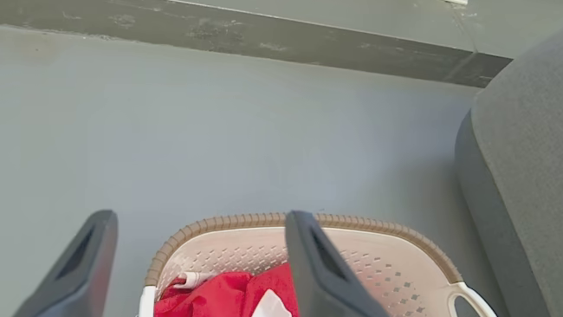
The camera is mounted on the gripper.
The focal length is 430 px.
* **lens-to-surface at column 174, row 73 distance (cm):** 58
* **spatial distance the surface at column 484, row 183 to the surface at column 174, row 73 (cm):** 42
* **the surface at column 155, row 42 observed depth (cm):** 60
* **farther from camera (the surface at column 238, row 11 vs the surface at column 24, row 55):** surface at column 238, row 11
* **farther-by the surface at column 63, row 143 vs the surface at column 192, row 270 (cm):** 8
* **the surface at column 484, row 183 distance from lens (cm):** 58
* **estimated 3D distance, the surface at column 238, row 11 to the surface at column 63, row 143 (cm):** 29
